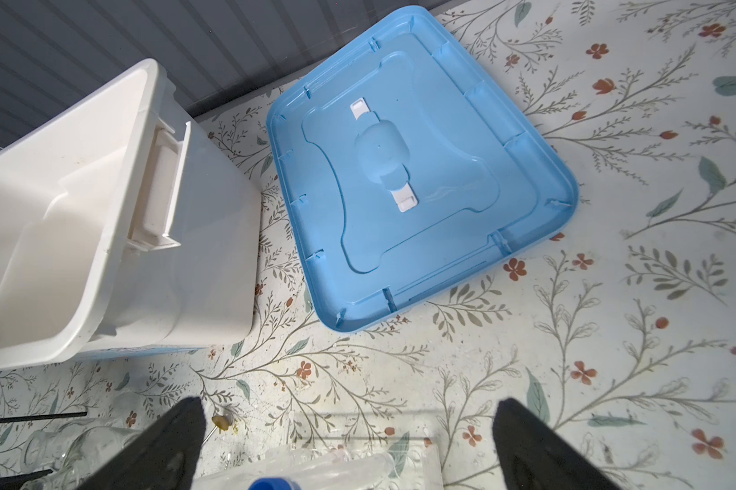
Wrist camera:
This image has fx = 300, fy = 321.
Query: After flipping this image so left swaps with right, is the white plastic box at pixel (x=99, y=246) on the right or left?
Result: Right.
Query: If the blue lid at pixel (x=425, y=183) slid straight away from the gripper, which way would it move across this image, right or left?
Result: Right.
